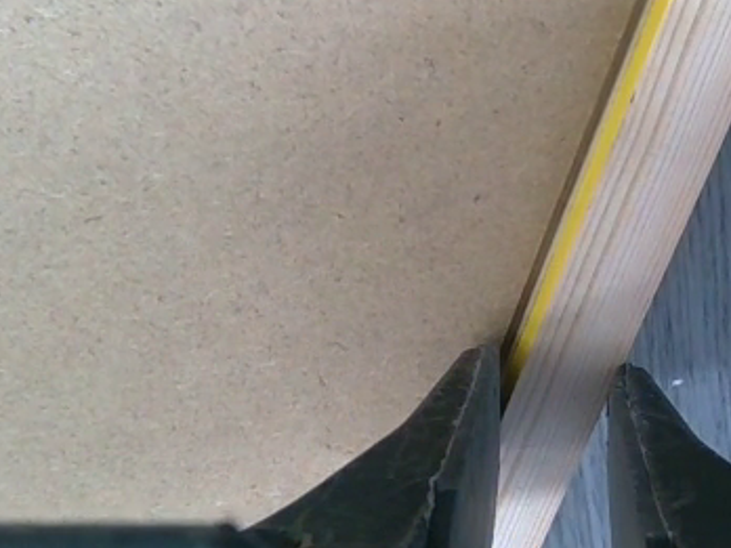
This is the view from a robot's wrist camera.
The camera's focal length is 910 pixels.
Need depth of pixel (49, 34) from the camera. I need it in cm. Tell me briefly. Looks like 14.3 centimetres.
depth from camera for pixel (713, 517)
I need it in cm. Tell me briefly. 7.7 centimetres, roughly.
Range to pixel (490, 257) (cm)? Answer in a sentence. It's 15.2 centimetres away.
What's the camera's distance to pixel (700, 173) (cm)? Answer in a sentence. It's about 13.0 centimetres away.
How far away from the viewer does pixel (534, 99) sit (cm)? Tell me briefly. About 13.9 centimetres from the camera.
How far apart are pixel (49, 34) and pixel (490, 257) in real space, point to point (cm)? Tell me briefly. About 7.3 centimetres.
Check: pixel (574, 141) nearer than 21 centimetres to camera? yes
